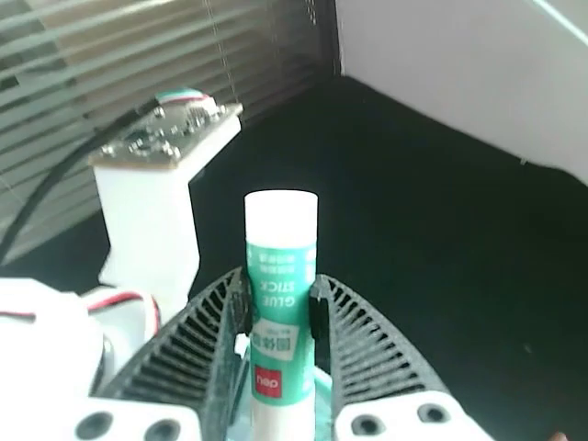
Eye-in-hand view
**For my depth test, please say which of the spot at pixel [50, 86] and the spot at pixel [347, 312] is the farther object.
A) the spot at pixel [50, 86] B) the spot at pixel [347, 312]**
A)

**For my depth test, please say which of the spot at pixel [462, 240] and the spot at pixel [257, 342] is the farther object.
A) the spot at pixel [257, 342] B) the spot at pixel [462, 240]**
B)

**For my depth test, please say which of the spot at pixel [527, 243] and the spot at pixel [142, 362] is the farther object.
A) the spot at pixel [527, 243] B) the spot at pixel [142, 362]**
A)

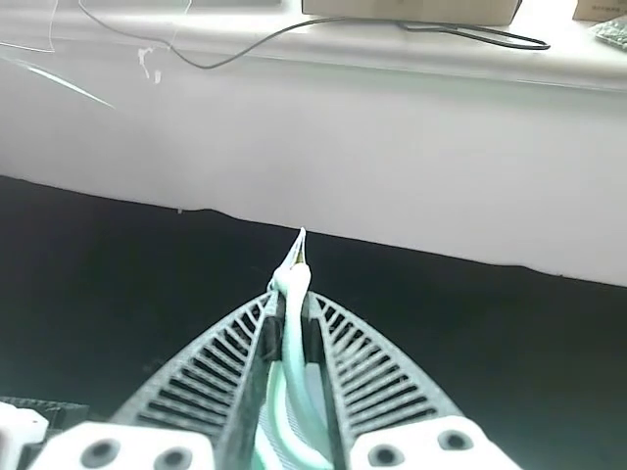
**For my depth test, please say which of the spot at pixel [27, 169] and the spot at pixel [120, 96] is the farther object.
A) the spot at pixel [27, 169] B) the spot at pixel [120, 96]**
A)

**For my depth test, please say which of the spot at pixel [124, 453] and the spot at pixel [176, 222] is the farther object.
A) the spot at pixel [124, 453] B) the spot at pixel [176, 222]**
B)

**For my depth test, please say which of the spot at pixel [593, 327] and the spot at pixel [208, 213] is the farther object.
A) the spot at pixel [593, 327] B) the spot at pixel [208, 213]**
B)

